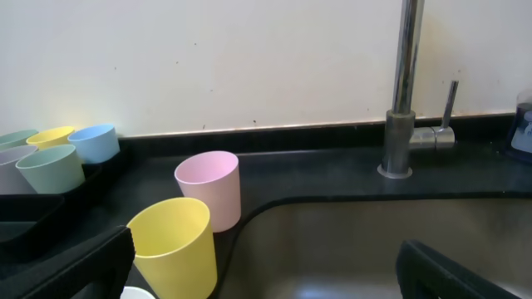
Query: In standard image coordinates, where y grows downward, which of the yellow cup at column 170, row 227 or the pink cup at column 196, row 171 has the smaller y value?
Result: the pink cup
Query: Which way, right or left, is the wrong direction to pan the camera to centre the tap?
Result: left
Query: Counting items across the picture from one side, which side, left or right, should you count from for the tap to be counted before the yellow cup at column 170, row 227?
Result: right
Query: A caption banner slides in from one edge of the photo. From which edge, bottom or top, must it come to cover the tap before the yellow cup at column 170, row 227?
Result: top
